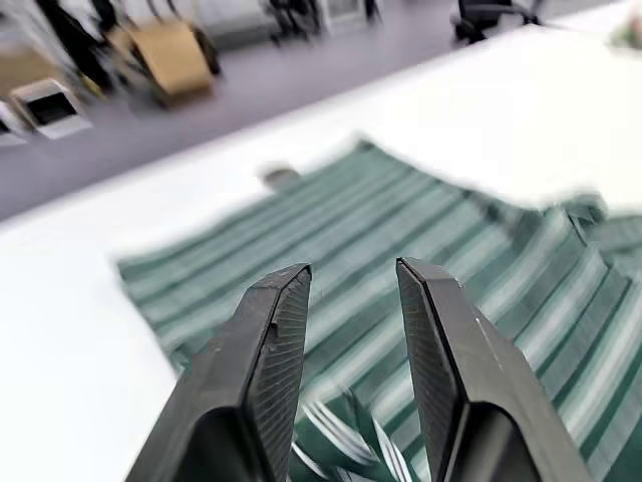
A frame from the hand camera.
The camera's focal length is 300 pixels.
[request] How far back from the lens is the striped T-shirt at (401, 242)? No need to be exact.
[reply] roughly 11 in
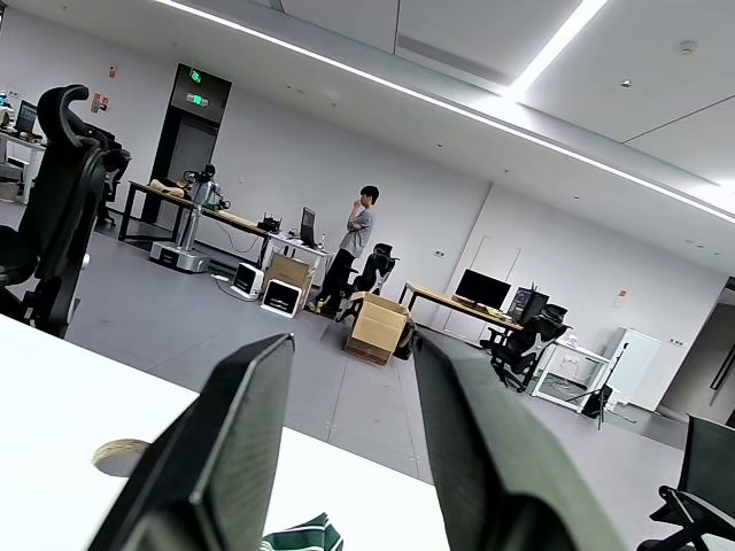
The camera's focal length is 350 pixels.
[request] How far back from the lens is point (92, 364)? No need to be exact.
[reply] roughly 16 in
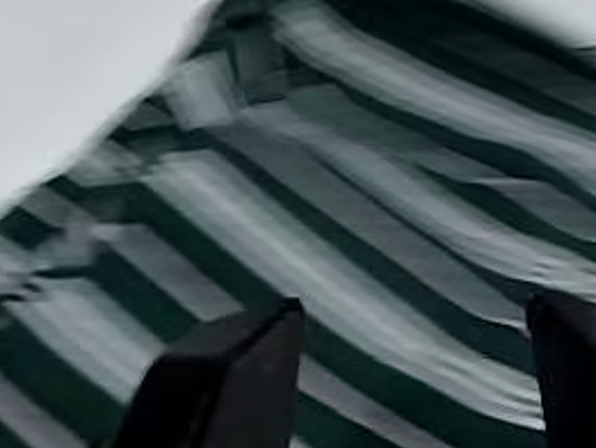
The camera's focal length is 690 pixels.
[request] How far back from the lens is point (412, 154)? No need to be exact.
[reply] roughly 8 in
